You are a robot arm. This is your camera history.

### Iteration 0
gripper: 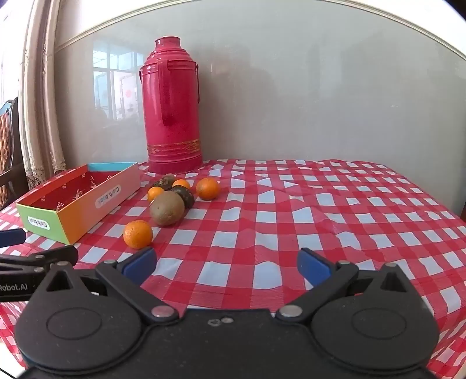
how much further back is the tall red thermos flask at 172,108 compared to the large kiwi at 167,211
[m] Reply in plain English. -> How much farther the tall red thermos flask at 172,108 is than the large kiwi at 167,211 from the camera: 0.16 metres.
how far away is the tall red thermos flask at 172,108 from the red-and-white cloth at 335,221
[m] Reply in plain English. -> The actual distance between the red-and-white cloth at 335,221 and the tall red thermos flask at 172,108 is close to 0.41 metres.
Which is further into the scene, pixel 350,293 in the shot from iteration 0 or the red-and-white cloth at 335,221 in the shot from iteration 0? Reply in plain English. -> When pixel 350,293 in the shot from iteration 0 and the red-and-white cloth at 335,221 in the shot from iteration 0 are compared by camera distance, the farther is the red-and-white cloth at 335,221 in the shot from iteration 0.

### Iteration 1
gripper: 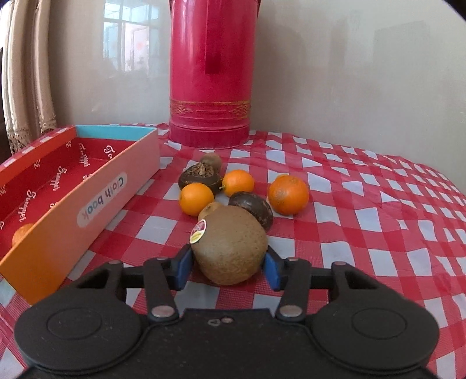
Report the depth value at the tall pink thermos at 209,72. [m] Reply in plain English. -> The z-distance from the camera to the tall pink thermos at 209,72 is 0.27 metres.
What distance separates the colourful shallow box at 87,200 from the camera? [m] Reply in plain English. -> The camera sees the colourful shallow box at 87,200 at a depth of 0.15 metres.

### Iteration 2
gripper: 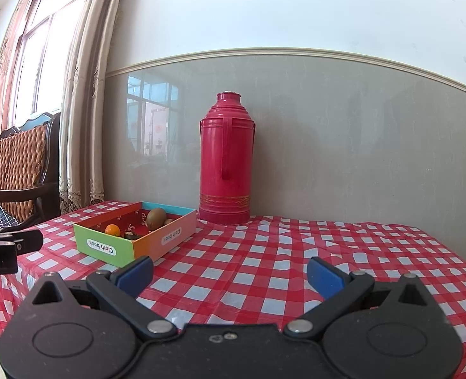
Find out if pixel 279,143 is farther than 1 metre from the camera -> no
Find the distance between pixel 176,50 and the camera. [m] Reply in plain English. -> Pixel 176,50 sits 0.76 metres from the camera.
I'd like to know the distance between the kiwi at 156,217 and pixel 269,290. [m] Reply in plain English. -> As the crow flies, the kiwi at 156,217 to pixel 269,290 is 0.32 metres.
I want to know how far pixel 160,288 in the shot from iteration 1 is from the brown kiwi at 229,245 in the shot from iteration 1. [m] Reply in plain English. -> distance from pixel 160,288 in the shot from iteration 1 to the brown kiwi at 229,245 in the shot from iteration 1 is roughly 0.06 metres
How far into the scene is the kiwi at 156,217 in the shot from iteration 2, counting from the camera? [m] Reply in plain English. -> The kiwi at 156,217 in the shot from iteration 2 sits 0.53 metres from the camera.
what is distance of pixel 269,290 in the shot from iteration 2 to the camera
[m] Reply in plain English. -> Pixel 269,290 in the shot from iteration 2 sits 0.32 metres from the camera.
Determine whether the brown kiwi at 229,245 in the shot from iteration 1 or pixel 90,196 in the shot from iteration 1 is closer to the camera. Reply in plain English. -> Of the brown kiwi at 229,245 in the shot from iteration 1 and pixel 90,196 in the shot from iteration 1, the one in front from the camera's view is the brown kiwi at 229,245 in the shot from iteration 1.
